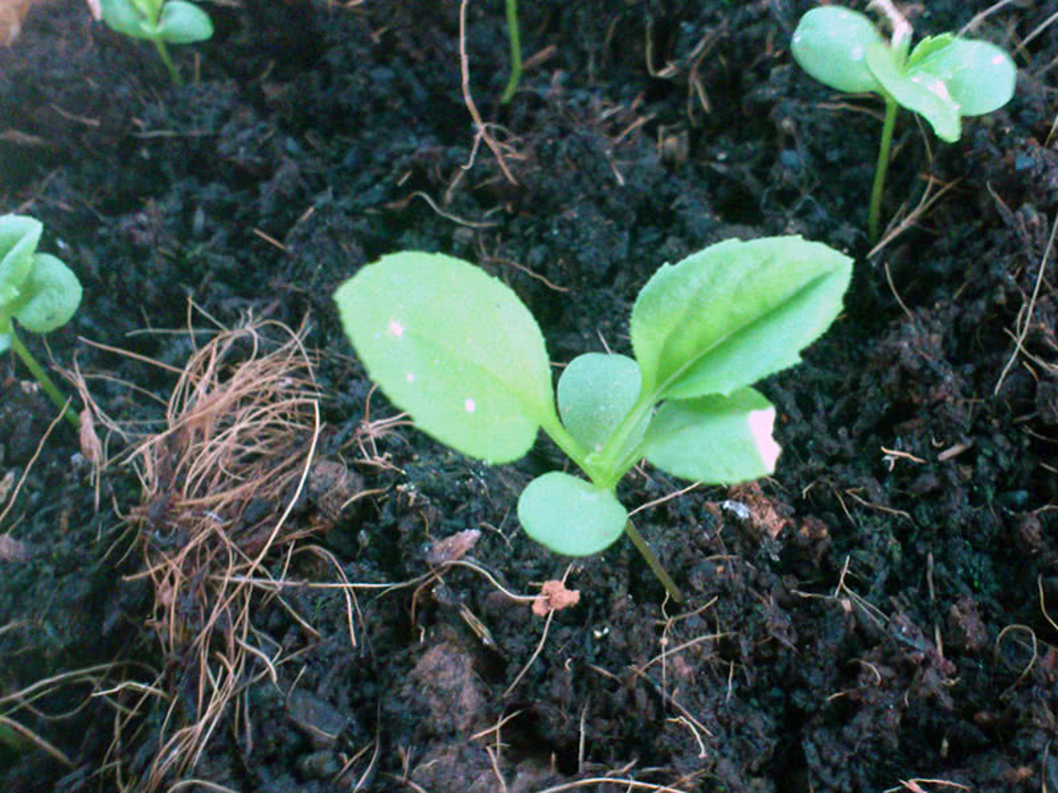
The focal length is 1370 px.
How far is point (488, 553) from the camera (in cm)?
16.6
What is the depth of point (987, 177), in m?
0.19
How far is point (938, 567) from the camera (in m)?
0.17
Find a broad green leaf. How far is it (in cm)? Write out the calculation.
Location: (734, 313)
Opposite edges: (636, 358), (851, 261)
Size in pixels = sqrt((851 - 636)**2 + (358 - 261)**2) = 236 px
Actual size ~ 2.4 cm
Distance = focal length * actual size / size in pixels = 1370 * 2.4 / 236 = 13.9 cm
